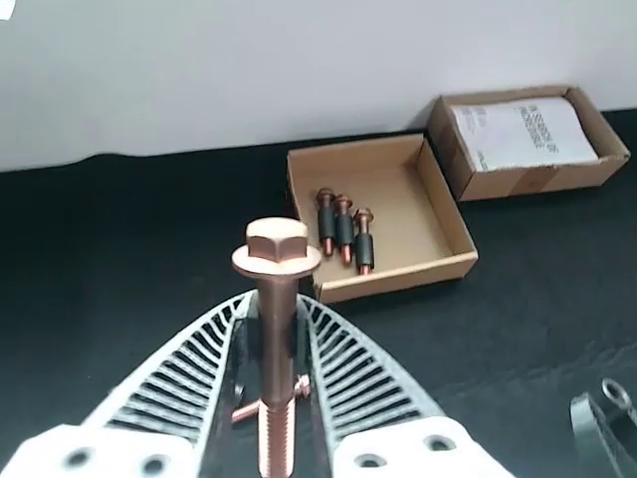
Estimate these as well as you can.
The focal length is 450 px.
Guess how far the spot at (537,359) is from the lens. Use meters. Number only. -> 0.419
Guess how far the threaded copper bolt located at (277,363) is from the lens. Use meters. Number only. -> 0.125
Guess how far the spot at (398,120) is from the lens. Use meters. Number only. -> 0.517
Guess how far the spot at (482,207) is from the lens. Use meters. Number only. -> 0.503
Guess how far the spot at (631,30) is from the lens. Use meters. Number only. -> 0.478
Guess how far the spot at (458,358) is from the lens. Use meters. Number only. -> 0.408
